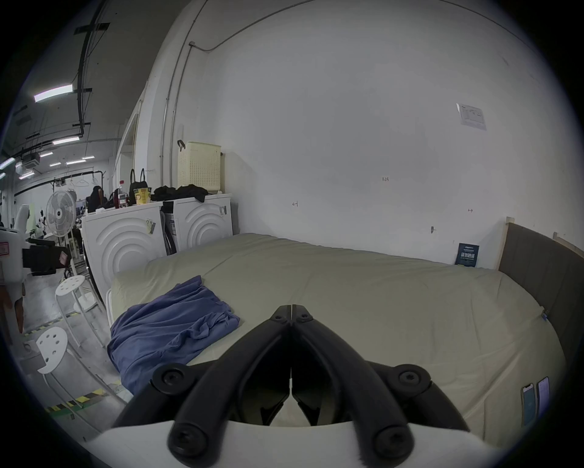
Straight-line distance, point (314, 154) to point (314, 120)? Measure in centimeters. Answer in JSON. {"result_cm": 26.2}
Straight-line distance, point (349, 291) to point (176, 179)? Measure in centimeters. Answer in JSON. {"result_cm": 215.7}
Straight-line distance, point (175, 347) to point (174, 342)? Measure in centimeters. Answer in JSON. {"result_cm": 1.6}
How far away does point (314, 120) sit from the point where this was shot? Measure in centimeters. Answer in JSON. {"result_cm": 108.2}
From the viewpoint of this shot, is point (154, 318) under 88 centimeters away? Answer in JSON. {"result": true}
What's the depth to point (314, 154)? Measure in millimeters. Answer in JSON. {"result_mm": 1148}
